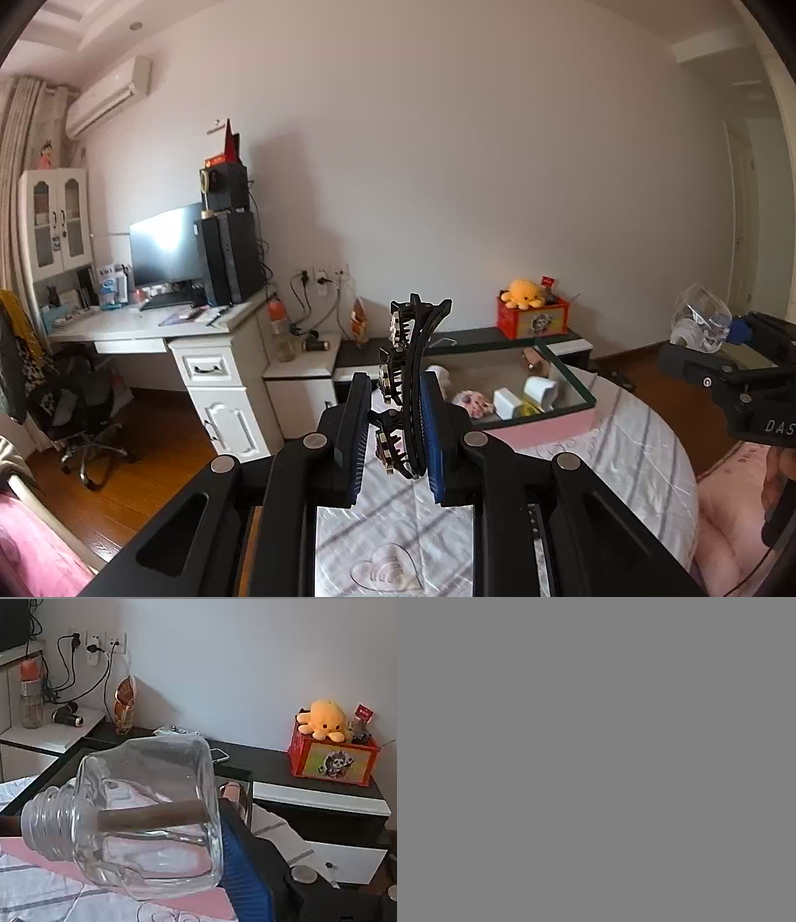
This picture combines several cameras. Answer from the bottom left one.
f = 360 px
Query: Is the point at (187,692) nearer than 0.82 meters to the camera or not? Answer yes or no.
Result: No
Query: How far is the point at (216,635) from me, looking through this camera? Tell me briefly.
Result: About 1.33 meters from the camera.
Query: From this vantage point, how far off is the red box near (333,758)? Tell me briefly.
Result: About 1.28 meters.
Query: What's the depth of the point at (193,654) in this frame? Tell me briefly.
Result: It's roughly 1.37 meters from the lens.
Query: Check: the point at (120,613) nearer than 0.8 meters to camera? Answer yes or no.
Result: No
Query: Estimate the distance between the camera and the point at (32,632). Tell me briefly.
Result: Estimated at 1.37 meters.
